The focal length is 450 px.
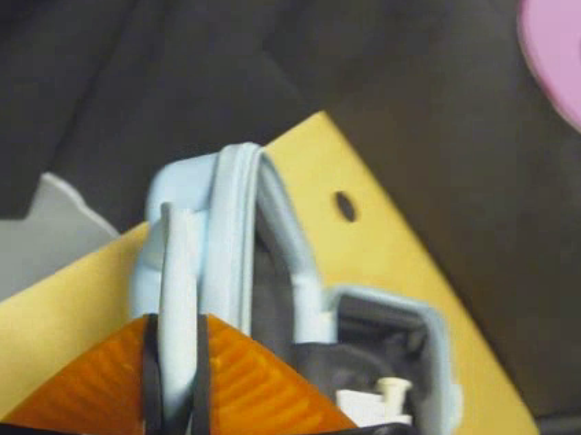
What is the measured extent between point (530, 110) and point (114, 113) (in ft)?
2.546

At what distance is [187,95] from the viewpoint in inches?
29.99

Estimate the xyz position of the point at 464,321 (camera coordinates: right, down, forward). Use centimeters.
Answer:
(32.0, 22.1, 73.5)

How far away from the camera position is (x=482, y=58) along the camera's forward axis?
0.543 m

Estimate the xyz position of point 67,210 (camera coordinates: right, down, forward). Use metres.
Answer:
(-0.581, -0.005, 1.054)

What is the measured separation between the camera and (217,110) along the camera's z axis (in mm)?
770

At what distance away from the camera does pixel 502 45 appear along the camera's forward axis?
519mm

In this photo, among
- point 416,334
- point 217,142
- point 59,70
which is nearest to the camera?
point 416,334

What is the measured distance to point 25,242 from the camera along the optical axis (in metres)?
0.929

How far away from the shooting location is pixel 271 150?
57.4 cm

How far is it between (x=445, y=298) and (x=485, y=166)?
0.853 ft

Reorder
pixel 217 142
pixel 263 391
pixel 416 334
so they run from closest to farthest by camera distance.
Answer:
pixel 263 391 < pixel 416 334 < pixel 217 142

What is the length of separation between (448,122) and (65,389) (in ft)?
2.082

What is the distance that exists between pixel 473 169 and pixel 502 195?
6.8 cm

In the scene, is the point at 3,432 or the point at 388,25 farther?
the point at 388,25

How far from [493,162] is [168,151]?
622 millimetres

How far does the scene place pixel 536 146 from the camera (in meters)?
0.570

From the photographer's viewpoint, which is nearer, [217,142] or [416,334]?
[416,334]

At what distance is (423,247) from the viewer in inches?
29.67

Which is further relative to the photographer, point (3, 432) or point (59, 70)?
point (59, 70)

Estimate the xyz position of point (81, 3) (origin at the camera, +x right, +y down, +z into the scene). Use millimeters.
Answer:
(-310, -369, 539)

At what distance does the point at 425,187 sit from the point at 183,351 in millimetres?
635

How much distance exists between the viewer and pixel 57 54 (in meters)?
0.608
